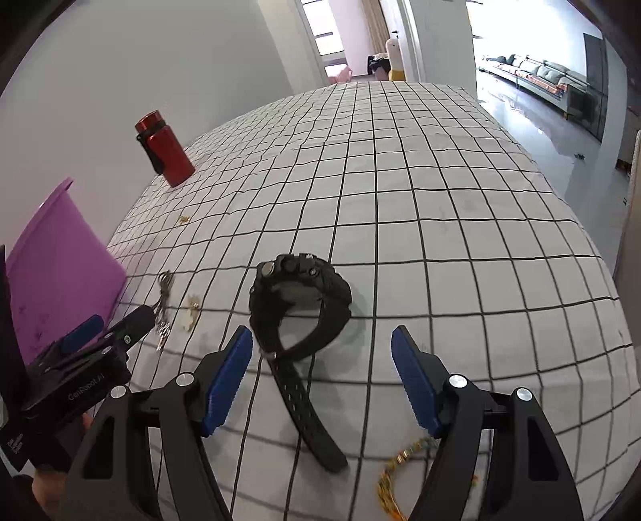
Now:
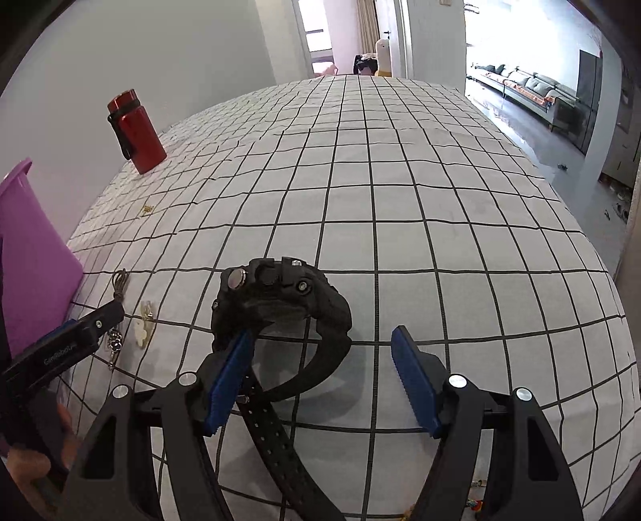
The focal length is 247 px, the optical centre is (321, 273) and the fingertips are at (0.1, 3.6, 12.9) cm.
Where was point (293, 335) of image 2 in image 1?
[311, 313]
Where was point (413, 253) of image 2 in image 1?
[407, 247]
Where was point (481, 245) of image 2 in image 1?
[468, 238]
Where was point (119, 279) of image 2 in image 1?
[164, 279]
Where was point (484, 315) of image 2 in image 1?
[466, 295]
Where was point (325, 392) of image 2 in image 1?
[334, 352]
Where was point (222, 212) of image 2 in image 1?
[253, 221]
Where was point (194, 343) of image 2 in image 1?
[233, 325]
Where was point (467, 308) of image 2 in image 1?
[451, 290]
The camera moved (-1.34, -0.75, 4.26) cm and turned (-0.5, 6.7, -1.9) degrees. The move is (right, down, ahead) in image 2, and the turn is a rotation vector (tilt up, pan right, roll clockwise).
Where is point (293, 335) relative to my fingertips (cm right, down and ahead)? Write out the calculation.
In image 1: (311, 313)
Lens distortion: small
With the camera's turn undone = (311, 313) rotated by (0.5, -6.7, 1.9) degrees = (281, 310)
Parallax in y = 310 - 335 = -25 px
Pixels from centre = 310 - 273 = 37 px
Depth = (focal length × move down - pixels from centre × move ahead) / parallax = (247 × (-0.75) - 37 × 4.26) / (-25) = (-185.25 - 157.62) / (-25) = -342.87 / (-25) = 13.7 cm
Right of the camera = (x - centre x) × depth / focal length = (293 - 321) × 13.7 / 247 = -1.6 cm
Down from the camera = (y - centre y) × depth / focal length = (335 - 273) × 13.7 / 247 = 3.4 cm
Offset = (right, down, depth) - fingertips = (-1.6, 3.4, 13.7) - (0.1, 3.6, 12.9) = (-1.7, -0.2, 0.8) cm
Between the fingers? maybe
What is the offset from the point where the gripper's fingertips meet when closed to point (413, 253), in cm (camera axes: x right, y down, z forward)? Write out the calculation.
In image 1: (407, 247)
Lens distortion: small
With the camera's turn undone = (407, 247) rotated by (0.5, -6.7, 1.9) degrees = (377, 248)
Parallax in x = 377 - 413 = -36 px
Pixels from centre = 377 - 321 = 56 px
Depth = (focal length × move right - pixels from centre × move ahead) / parallax = (247 × (-1.34) - 56 × 4.26) / (-36) = (-330.98 - 238.56) / (-36) = -569.54 / (-36) = 15.8 cm
Right of the camera ≈ 6.2 cm
Down from the camera ≈ -1.3 cm
Offset = (right, down, depth) - fingertips = (6.2, -1.3, 15.8) - (0.1, 3.6, 12.9) = (6.1, -4.9, 2.9) cm
Between the fingers? no
